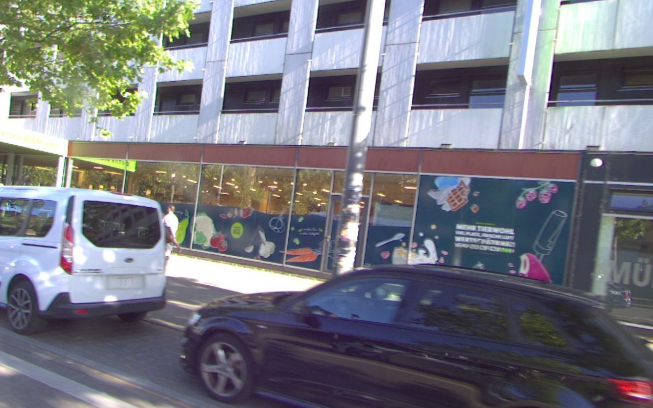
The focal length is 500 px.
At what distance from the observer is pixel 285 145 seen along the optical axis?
1856 centimetres

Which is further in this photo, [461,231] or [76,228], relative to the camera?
[461,231]

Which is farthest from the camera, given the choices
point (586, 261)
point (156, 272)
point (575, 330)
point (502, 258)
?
point (502, 258)

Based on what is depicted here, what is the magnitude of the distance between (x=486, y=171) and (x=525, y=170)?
0.90 m

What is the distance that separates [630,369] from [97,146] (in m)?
21.1

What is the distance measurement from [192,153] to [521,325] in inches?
628

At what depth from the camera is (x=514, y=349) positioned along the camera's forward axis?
11.0 ft

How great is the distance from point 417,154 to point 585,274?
5009 mm

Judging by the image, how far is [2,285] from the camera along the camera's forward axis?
598 centimetres

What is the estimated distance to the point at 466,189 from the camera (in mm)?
13155

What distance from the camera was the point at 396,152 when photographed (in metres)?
14.2

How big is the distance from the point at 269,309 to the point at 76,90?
9.93 meters

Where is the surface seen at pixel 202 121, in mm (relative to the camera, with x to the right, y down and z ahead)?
(-5133, -3275, 20704)

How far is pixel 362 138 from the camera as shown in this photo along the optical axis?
9774mm

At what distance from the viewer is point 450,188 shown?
13380mm

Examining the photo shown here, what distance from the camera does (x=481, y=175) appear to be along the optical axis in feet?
42.8

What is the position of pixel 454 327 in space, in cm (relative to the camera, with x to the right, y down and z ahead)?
(96, 89, 375)

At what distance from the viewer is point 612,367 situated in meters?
3.24

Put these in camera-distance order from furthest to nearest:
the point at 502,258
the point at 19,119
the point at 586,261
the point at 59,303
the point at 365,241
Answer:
the point at 19,119
the point at 365,241
the point at 502,258
the point at 586,261
the point at 59,303

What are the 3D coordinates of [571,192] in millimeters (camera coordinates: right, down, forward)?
(5715, -238, 12047)

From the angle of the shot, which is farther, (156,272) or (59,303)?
(156,272)

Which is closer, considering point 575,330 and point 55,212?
point 575,330

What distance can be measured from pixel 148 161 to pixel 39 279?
13890 millimetres
